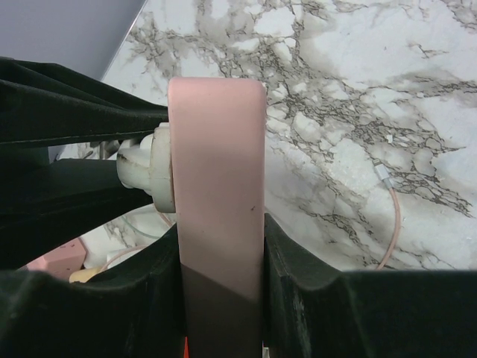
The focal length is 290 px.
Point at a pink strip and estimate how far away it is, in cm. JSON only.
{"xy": [216, 113], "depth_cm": 8.0}
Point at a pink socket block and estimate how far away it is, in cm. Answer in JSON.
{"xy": [63, 260], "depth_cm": 43.9}
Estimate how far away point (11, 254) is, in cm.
8.9
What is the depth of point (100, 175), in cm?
12.3
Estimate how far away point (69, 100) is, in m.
0.091
